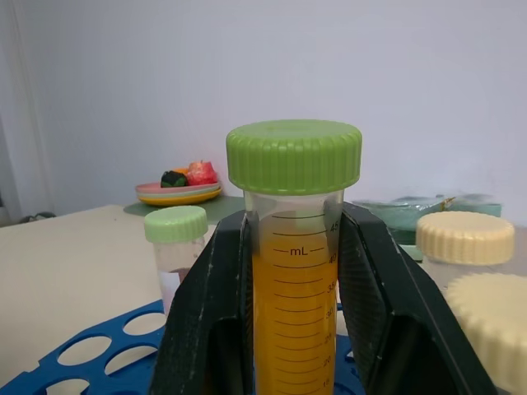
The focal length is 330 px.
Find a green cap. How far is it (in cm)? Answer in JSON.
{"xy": [288, 156], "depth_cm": 6.8}
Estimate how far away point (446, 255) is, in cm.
12.9
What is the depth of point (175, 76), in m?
0.815
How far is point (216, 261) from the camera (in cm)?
7.2
